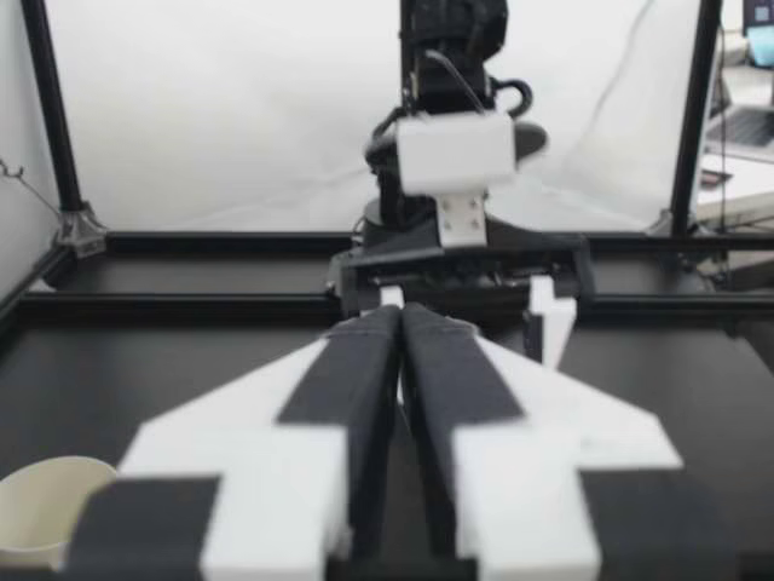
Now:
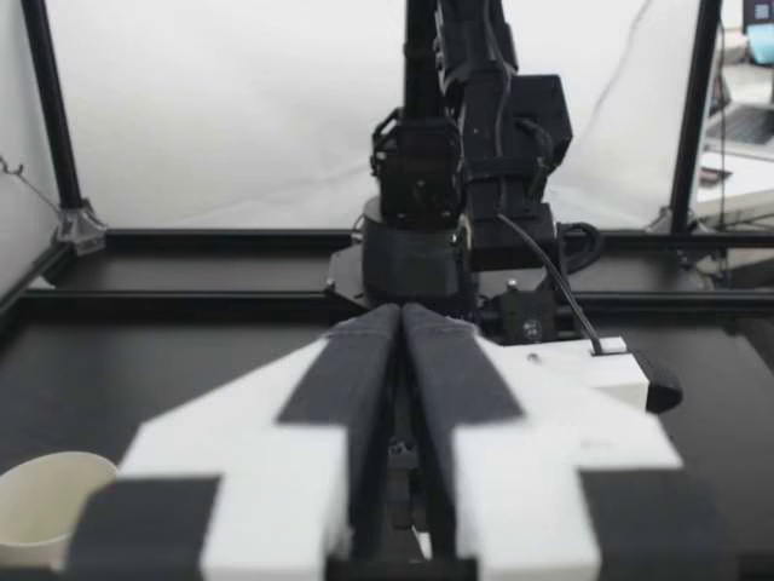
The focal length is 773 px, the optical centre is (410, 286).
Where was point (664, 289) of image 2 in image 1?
[664, 292]
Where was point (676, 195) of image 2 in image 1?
[677, 197]
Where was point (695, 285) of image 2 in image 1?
[696, 287]
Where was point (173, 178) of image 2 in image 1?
[173, 181]
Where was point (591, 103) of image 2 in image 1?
[592, 103]
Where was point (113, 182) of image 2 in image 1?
[113, 184]
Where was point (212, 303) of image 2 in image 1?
[212, 306]
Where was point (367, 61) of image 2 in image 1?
[367, 63]
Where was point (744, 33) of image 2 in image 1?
[744, 35]
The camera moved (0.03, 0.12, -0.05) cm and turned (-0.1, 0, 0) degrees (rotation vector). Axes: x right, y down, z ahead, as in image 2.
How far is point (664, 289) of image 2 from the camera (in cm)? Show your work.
In image 1: (664, 292)
Lens distortion: small
Corrected for the turn = (664, 292) rotated by (0.1, 0, 0) degrees = (664, 291)
Parallax in y = 291 - 289 = 2 px, too small to triangulate
Estimated depth ~ 77.9 cm
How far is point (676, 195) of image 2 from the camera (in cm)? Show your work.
In image 1: (677, 197)
Lens distortion: small
Corrected for the turn = (677, 197) rotated by (0.1, 0, 0) degrees = (677, 196)
Parallax in x = 677 - 676 = 1 px, too small to triangulate
Estimated depth ~ 89.6 cm
